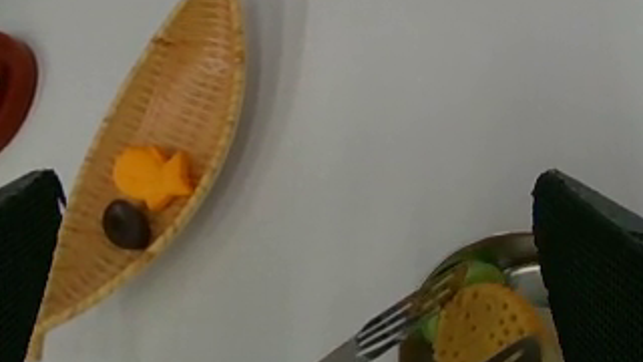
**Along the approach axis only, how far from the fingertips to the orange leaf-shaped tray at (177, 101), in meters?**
0.243

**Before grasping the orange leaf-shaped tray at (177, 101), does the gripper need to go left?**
yes

